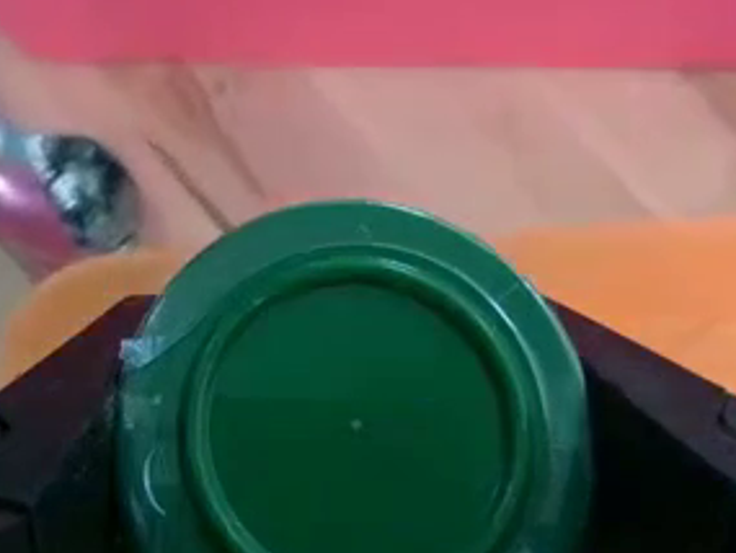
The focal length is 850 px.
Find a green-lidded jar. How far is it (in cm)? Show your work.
Position in the image: (357, 425)
Edge pixels: (120, 432), (587, 432)
Span in the image = 587 − 120 = 467 px
Actual span ≈ 4.2 cm
Depth = focal length × actual span / span in the image = 850 × 4.2 / 467 = 7.6 cm
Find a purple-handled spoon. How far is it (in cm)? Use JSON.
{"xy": [58, 192], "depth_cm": 19.0}
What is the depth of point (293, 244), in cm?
8.0
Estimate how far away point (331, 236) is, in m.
0.080
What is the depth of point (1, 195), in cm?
19.6
